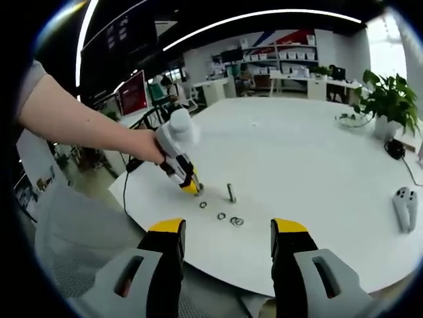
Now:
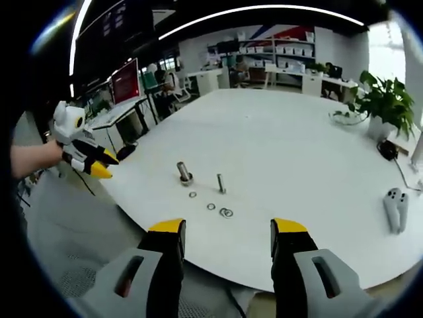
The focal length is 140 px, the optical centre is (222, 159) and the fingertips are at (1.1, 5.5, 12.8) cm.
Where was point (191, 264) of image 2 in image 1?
[199, 271]
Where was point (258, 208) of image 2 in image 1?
[267, 213]
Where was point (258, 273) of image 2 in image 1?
[263, 279]
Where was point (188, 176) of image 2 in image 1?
[198, 187]
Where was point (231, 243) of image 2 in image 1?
[241, 251]
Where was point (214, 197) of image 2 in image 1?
[224, 207]
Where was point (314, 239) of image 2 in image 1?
[314, 239]
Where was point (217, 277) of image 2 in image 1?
[227, 284]
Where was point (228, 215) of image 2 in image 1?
[239, 223]
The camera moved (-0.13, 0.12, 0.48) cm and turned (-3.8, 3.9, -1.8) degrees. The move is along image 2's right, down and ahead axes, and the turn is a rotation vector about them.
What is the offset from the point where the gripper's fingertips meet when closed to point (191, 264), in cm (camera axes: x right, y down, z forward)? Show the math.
Match in image 1: (199, 271)
Lens distortion: too large to triangulate
Depth ≈ 20.5 cm
Right of the camera ≈ -5.9 cm
Down from the camera ≈ 19.9 cm
From the fingertips = (right, down, depth) − fingertips = (-5.9, 19.9, 20.5) − (1.1, 5.5, 12.8) = (-7.0, 14.4, 7.7) cm
Between the fingers? no
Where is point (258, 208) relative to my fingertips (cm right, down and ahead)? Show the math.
Match in image 1: (267, 213)
Lens distortion: small
With the camera's turn undone = (267, 213) rotated by (3.8, -3.9, 1.8) degrees = (254, 203)
Disparity in y = 203 − 208 = -5 px, too small to triangulate
Depth ≈ 27.9 cm
Right of the camera ≈ 7.7 cm
Down from the camera ≈ 10.5 cm
From the fingertips = (right, down, depth) − fingertips = (7.7, 10.5, 27.9) − (1.1, 5.5, 12.8) = (6.6, 5.0, 15.1) cm
Between the fingers? no
